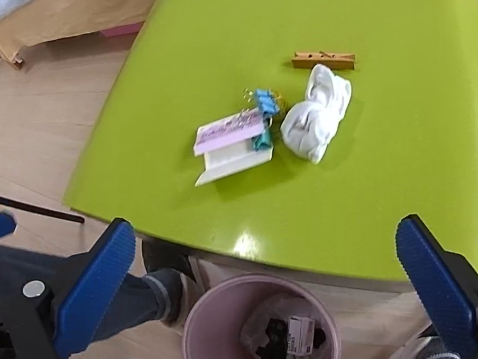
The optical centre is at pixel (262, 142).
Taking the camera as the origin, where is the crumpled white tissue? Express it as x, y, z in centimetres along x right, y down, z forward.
(4.1, -0.8, 23.6)
